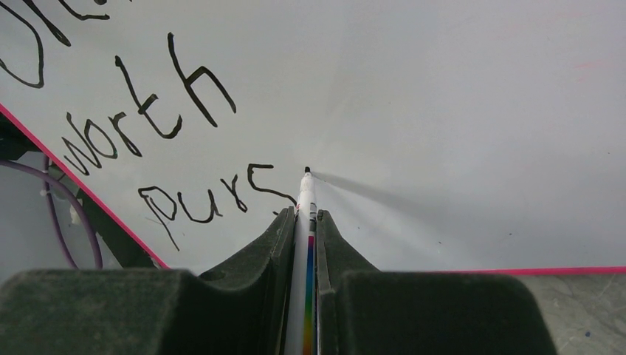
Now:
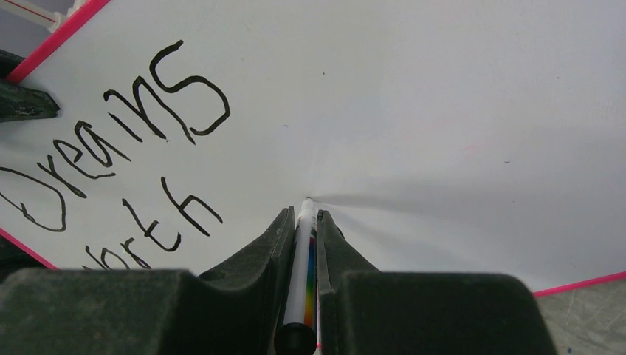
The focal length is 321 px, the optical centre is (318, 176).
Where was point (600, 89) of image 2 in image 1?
out of view
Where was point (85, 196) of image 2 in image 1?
[69, 43]
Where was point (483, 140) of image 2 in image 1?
[610, 57]
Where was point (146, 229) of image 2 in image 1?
[141, 104]
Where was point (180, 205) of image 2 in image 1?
[187, 79]
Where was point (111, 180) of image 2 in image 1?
[105, 26]
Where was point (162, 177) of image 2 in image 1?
[170, 34]
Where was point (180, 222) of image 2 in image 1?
[184, 101]
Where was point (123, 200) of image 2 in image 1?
[117, 58]
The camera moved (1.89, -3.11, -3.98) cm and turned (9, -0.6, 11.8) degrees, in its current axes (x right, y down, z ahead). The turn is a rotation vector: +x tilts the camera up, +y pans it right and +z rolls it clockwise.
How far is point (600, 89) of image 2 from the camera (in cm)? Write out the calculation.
In image 1: out of view, so can't triangulate
Depth by eye ≈ 15.3 cm
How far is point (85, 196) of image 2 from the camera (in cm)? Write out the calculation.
In image 1: (69, 43)
Lens distortion: small
Corrected for the turn = (69, 43) rotated by (-9, 0.6, -11.8) degrees = (68, 149)
Parallax in y = 149 − 196 = -47 px
Pixels from centre = 149 − 176 = -27 px
Depth = (focal length × move down − pixels from centre × move ahead) / parallax = (321 × (-3.11) − (-27) × (-3.98)) / (-47) = (-998.31 − 107.46) / (-47) = -1105.77 / (-47) = 23.5 cm
